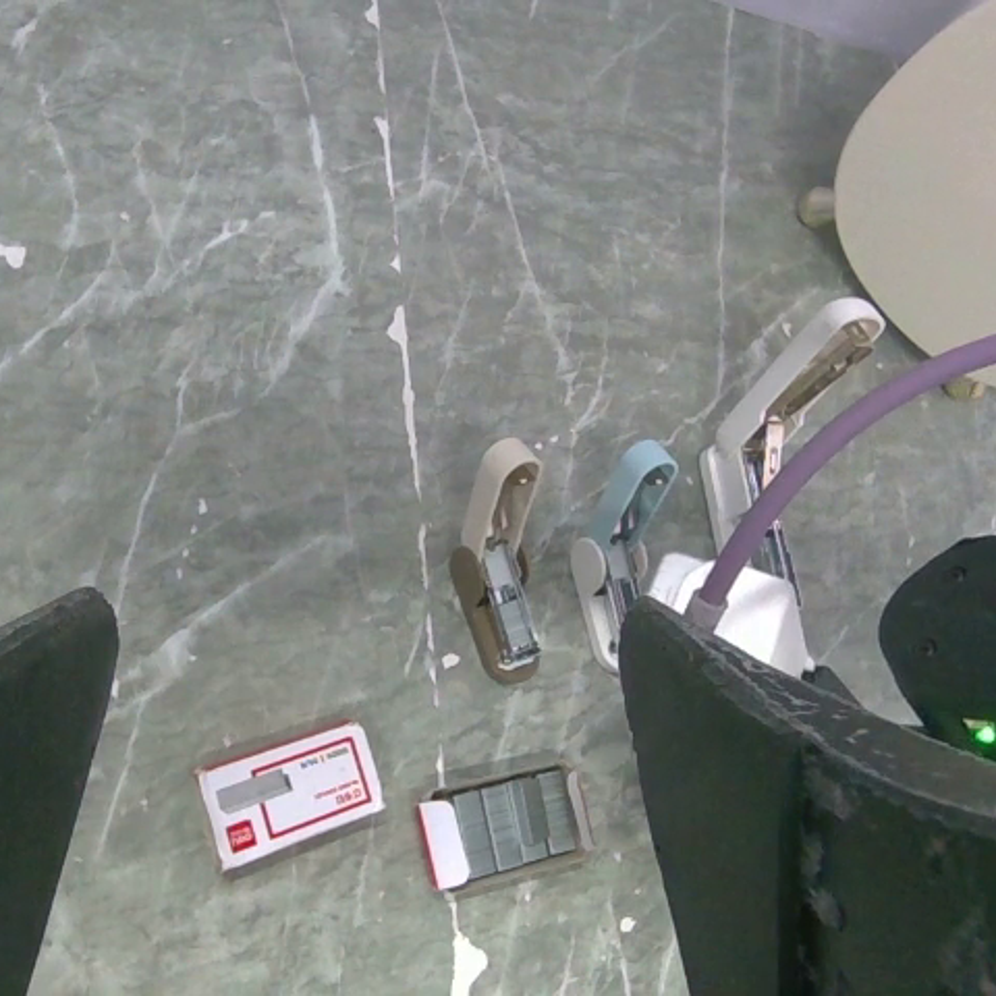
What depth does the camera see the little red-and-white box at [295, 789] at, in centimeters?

Looks like 34.7 centimeters.

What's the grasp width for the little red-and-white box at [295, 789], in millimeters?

Roughly 38 millimeters.

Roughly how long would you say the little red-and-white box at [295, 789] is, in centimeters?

close to 6.6 centimeters

